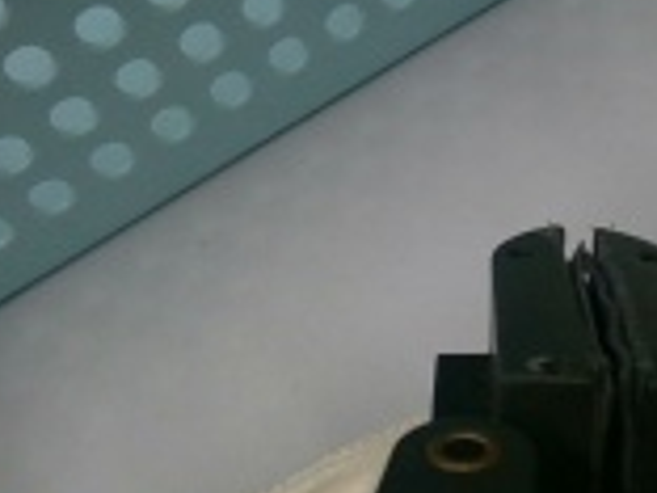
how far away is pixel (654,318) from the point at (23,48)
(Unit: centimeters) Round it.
approx. 14 cm
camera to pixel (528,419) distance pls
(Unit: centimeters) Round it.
approx. 8 cm
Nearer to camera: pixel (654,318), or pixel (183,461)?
pixel (654,318)
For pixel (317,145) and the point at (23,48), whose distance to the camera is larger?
pixel (317,145)
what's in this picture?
a black gripper over a pale grey surface, with part of a teal thing covered in lighter dots in the upper left corner.
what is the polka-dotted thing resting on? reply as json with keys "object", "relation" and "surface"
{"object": "polka-dotted teal thing", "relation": "on", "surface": "pale grey surface"}
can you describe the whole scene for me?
the view looks down at a plain, pale grey surface, and the image is a bit blurry. a teal item with rows of light blue dots cuts across the top left corner, with a straight diagonal edge. black gripper jaws stick in from the lower right, and a bit of something cream-coloured shows at the bottom edge.
